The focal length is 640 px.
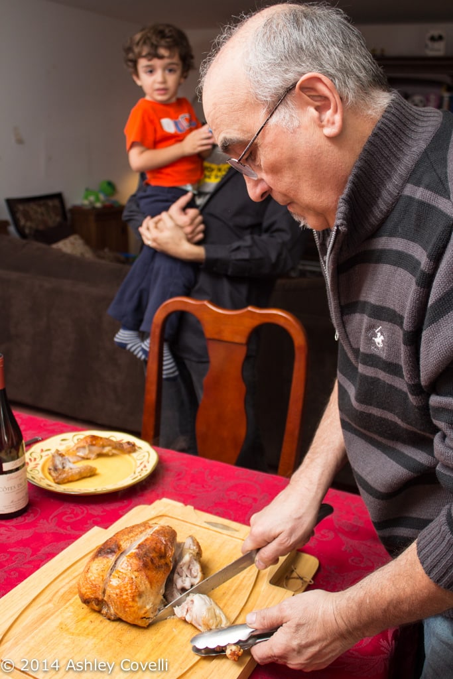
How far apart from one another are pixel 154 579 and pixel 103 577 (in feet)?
0.24

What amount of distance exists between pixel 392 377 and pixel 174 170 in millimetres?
1669

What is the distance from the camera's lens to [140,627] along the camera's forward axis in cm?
89

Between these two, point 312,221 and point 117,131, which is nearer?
point 312,221

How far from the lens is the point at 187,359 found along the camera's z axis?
2248 mm

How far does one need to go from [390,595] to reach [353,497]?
51 cm

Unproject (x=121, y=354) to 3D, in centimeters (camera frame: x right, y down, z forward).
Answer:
(-55, 8, 339)

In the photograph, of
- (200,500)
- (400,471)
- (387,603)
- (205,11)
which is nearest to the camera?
(387,603)

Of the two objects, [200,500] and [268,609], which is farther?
[200,500]

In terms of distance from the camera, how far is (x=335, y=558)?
1.11m

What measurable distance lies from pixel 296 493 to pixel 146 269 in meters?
1.43

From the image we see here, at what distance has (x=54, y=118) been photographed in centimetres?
714

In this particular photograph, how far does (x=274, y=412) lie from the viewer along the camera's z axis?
3.14 meters

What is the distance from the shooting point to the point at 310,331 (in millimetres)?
2846

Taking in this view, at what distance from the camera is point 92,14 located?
293 inches

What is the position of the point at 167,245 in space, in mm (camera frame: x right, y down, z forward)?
(-203, -325, 2205)

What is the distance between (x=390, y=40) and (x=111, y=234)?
4.24m

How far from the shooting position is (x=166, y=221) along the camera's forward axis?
7.33 ft

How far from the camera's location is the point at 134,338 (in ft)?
7.93

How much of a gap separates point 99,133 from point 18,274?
15.6 ft

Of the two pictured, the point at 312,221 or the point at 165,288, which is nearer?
the point at 312,221

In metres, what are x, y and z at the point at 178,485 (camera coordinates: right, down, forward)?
(-0.10, 0.30, 1.32)

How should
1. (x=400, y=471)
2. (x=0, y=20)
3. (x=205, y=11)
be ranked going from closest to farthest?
1. (x=400, y=471)
2. (x=0, y=20)
3. (x=205, y=11)
